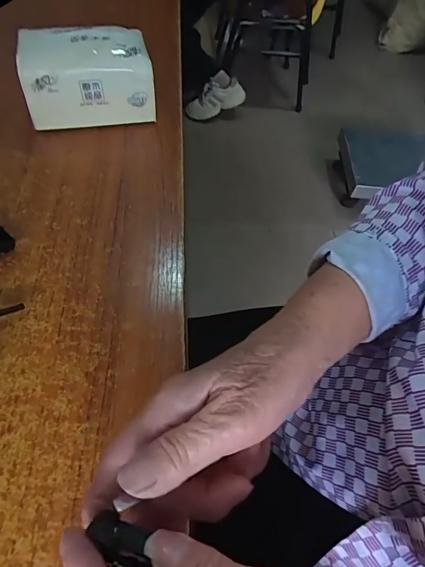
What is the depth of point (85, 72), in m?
0.374
